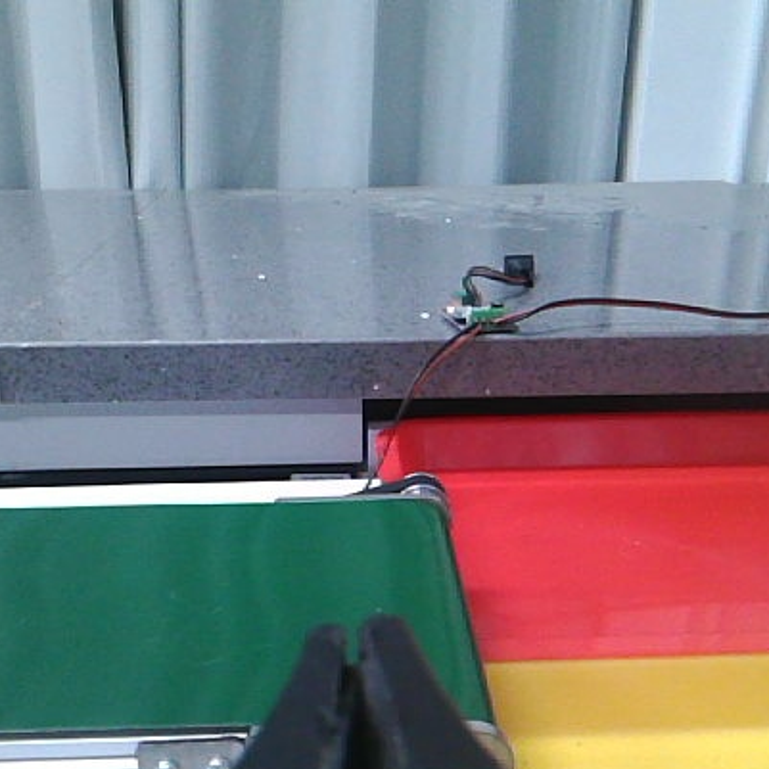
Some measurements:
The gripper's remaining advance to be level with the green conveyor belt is 0.206 m.
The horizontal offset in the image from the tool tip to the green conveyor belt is 0.074 m to the left.
